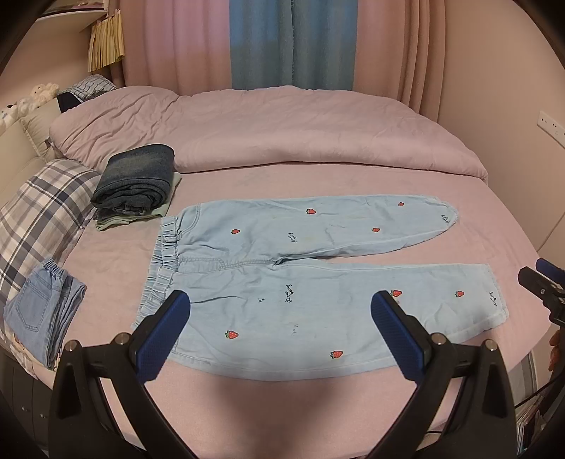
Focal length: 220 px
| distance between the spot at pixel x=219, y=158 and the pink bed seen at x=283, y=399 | 58.2 cm |
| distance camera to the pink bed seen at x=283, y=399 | 21.3 cm |
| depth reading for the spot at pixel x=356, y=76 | 104.5 cm |
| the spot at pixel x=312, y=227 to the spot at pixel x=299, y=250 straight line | 5.7 cm |
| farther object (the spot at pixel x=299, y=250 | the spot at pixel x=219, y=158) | the spot at pixel x=219, y=158 |
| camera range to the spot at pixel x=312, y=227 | 38.3 cm |
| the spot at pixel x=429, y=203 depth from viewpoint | 44.3 cm |
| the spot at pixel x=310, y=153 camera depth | 59.2 cm |
